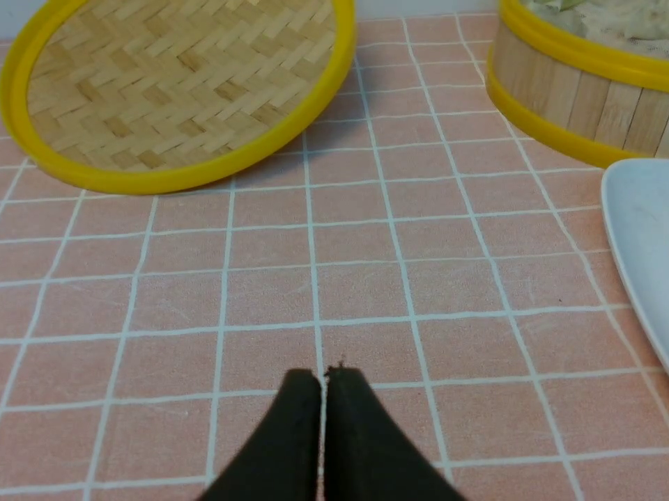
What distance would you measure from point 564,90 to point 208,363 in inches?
11.04

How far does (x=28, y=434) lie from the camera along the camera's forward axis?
256 mm

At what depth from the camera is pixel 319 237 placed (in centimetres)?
35.7

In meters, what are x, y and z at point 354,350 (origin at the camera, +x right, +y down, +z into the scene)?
(0.009, 0.047, 0.297)

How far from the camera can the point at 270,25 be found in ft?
1.397

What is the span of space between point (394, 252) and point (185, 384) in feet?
0.445

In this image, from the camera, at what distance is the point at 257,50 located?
0.417 meters

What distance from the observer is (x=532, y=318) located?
316mm

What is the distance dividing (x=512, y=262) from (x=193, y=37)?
10.20 inches

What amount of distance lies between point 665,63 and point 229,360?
0.953ft

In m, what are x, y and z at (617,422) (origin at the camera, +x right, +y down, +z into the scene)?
(0.120, 0.074, 0.273)

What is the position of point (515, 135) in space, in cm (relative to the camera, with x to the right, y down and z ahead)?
(12.5, -8.0, 44.3)

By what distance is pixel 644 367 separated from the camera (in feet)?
0.974

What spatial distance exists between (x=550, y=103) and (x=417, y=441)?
10.17 inches

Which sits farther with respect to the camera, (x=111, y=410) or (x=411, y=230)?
(x=411, y=230)

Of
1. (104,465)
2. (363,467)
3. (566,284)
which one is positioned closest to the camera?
(363,467)

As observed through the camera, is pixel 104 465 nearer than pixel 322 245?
Yes

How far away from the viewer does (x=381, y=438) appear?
0.291 feet

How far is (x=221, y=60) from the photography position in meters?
0.418

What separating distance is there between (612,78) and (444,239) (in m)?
0.140

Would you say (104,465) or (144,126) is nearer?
(104,465)

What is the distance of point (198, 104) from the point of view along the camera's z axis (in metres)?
0.403

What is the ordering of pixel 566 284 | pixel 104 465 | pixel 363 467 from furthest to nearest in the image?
pixel 566 284 > pixel 104 465 > pixel 363 467
